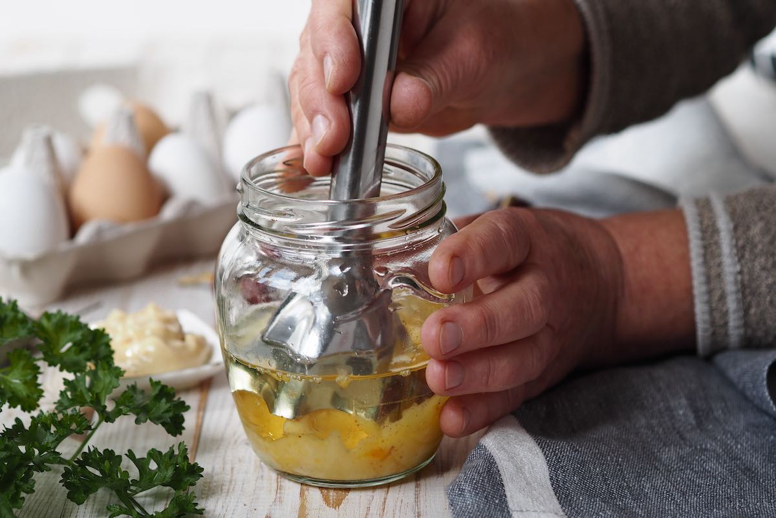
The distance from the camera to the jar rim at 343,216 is 17.0 in.
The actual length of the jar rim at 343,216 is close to 2.8 in.
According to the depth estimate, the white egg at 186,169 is 27.6 in from the camera.
